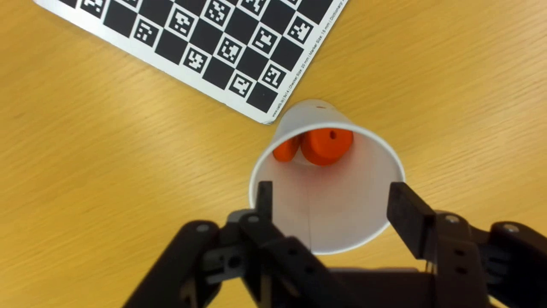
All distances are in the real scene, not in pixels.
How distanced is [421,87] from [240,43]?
6.04 inches

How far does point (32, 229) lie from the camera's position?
337mm

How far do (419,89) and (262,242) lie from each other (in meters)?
0.220

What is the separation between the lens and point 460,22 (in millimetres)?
241

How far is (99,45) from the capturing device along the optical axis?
25.6cm

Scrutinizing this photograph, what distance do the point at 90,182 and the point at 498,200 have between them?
401mm

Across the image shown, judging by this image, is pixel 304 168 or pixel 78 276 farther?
pixel 78 276

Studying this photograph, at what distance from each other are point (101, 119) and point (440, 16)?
0.295 metres

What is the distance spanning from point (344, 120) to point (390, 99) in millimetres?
113

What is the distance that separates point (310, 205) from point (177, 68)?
150mm

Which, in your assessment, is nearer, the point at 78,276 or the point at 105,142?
the point at 105,142

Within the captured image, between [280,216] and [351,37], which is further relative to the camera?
[351,37]

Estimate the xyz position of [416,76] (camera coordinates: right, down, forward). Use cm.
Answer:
(11.7, -6.6, 25.9)

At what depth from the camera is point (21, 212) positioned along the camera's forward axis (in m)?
0.328

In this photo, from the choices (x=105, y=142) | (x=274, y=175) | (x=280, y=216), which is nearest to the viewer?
(x=280, y=216)

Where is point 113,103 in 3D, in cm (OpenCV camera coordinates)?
(-14.2, -4.6, 27.6)

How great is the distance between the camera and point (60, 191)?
31.6 centimetres

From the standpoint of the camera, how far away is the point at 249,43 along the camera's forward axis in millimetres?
243

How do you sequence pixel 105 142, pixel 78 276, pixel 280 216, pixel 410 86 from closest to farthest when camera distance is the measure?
pixel 280 216 → pixel 410 86 → pixel 105 142 → pixel 78 276

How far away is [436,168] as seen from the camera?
294 mm

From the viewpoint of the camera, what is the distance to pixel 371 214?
206 mm

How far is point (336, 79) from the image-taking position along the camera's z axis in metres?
0.262

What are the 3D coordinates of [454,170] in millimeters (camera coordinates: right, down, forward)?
(168, 13, 294)
